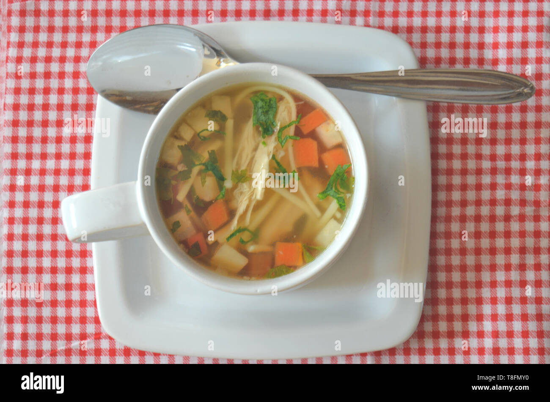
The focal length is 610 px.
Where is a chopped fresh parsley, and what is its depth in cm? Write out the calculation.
Pixel: (337, 186)
Opposite edges: (334, 198), (344, 165)
Apparent size = √((344 − 334)² + (198 − 165)²) = 34 px
Real size ≈ 1.6 cm
Depth = focal length × real size / apparent size = 610 × 1.6 / 34 = 28.7 cm
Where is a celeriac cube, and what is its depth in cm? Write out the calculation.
Pixel: (229, 259)
Opposite edges: (213, 255), (246, 264)
Apparent size = √((246 − 213)² + (264 − 255)²) = 34 px
Real size ≈ 1.5 cm
Depth = focal length × real size / apparent size = 610 × 1.5 / 34 = 26.9 cm
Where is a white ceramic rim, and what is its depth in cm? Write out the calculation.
Pixel: (188, 102)
Opposite edges: (206, 283), (290, 67)
Apparent size = √((290 − 206)² + (283 − 67)²) = 232 px
Real size ≈ 9.8 cm
Depth = focal length × real size / apparent size = 610 × 9.8 / 232 = 25.8 cm
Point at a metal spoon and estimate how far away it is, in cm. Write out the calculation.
Pixel: (205, 58)
Opposite edges: (89, 61), (532, 91)
Apparent size = √((532 − 89)² + (91 − 61)²) = 444 px
Real size ≈ 21.1 cm
Depth = focal length × real size / apparent size = 610 × 21.1 / 444 = 29.0 cm
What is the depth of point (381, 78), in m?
0.287
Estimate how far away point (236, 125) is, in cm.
27.8
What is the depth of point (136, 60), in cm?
29.1
